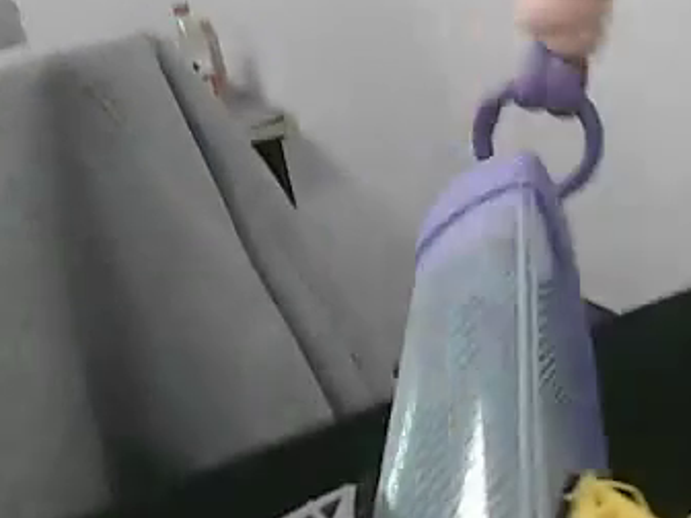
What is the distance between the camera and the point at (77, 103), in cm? 58.7 centimetres
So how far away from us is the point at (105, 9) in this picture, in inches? 72.3 inches
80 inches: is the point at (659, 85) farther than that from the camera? no
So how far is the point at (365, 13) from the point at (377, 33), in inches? 1.8 inches
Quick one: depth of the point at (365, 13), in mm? 1794 millimetres
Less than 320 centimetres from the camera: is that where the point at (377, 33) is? yes
